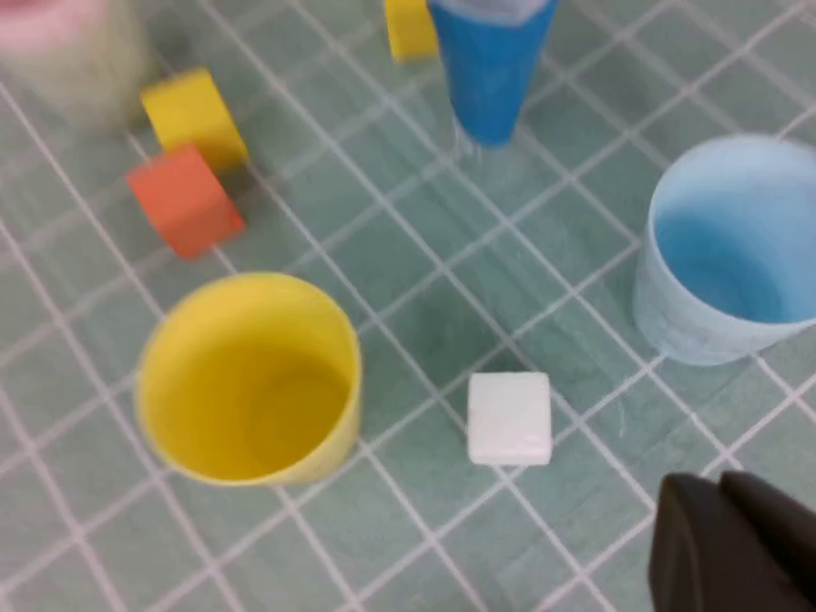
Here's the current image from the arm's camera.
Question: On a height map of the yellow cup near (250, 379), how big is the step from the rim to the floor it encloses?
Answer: 8 centimeters.

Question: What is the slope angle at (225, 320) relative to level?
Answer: 85 deg.

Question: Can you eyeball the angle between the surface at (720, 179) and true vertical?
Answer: 13 deg.

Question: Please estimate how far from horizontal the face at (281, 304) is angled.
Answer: 86 deg.

